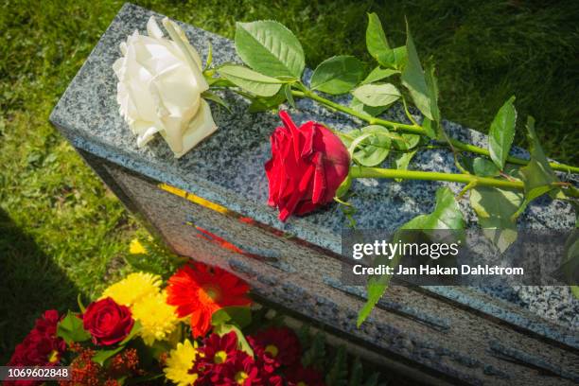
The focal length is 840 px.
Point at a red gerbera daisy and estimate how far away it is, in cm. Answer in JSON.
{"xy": [204, 293], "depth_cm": 76.4}
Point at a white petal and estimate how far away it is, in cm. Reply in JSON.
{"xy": [198, 129], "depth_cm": 60.3}
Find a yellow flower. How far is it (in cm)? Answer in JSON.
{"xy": [133, 289], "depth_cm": 77.4}
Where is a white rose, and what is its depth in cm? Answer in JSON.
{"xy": [163, 88], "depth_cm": 55.2}
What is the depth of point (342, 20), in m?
1.000
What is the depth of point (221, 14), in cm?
104.2
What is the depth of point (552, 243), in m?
0.591
